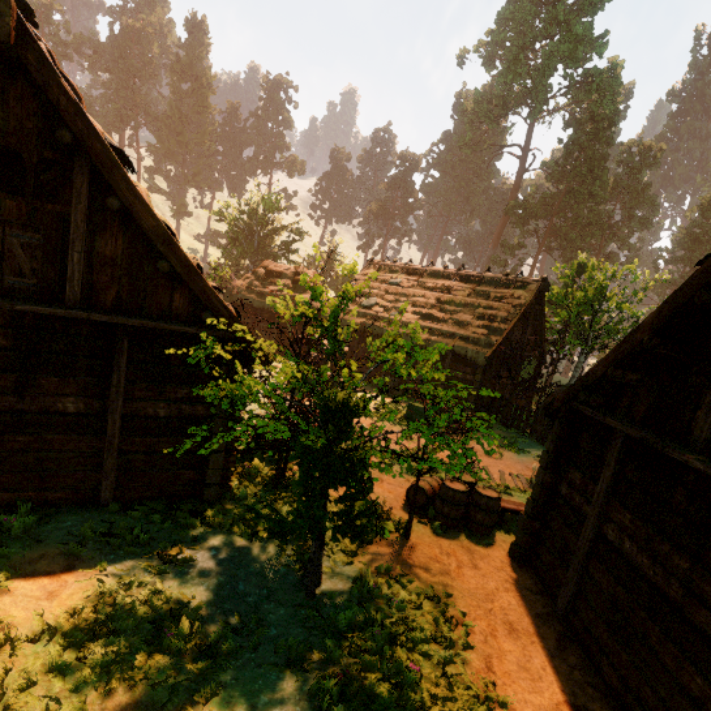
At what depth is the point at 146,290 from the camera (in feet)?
25.5

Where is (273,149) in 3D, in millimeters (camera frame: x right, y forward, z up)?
(-12744, 65200, 31388)

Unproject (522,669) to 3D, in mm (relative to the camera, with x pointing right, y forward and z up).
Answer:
(2498, 6154, -4731)

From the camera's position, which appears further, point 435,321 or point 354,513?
point 435,321

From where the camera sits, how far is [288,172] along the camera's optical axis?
6694cm

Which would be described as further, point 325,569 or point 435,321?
point 435,321

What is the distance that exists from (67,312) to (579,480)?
381 inches

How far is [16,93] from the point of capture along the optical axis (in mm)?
6381

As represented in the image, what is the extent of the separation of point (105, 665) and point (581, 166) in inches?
2385

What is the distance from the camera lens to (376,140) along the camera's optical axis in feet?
250

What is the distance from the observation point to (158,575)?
249 inches

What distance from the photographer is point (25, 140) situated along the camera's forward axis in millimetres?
6530

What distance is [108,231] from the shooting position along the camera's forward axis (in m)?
7.31

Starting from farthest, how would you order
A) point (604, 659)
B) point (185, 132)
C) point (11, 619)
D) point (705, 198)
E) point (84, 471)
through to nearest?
1. point (185, 132)
2. point (705, 198)
3. point (84, 471)
4. point (604, 659)
5. point (11, 619)

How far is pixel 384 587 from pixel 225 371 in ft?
16.5

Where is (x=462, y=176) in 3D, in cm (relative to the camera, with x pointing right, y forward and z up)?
(1639, 6739, 2752)

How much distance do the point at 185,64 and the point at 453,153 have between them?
4036 cm

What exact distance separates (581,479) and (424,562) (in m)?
3.42

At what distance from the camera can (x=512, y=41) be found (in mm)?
55407

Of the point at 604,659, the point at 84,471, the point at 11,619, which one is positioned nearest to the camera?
the point at 11,619

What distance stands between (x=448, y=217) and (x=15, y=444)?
6912 centimetres

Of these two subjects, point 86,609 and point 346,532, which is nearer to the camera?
point 86,609

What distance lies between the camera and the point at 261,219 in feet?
142
